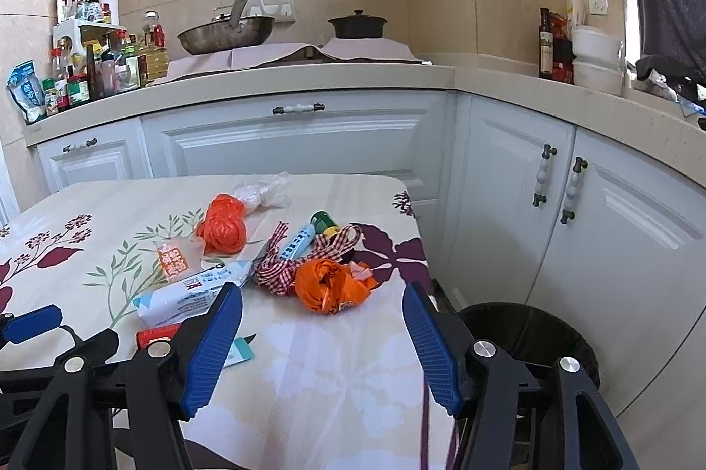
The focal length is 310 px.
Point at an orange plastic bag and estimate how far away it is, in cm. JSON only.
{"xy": [326, 286], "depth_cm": 22.2}
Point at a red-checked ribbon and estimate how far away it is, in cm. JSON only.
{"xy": [275, 272], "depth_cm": 24.0}
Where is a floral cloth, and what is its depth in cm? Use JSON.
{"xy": [320, 427], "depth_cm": 14.5}
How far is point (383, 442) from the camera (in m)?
0.13
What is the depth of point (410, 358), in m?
0.18
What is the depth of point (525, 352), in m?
0.41
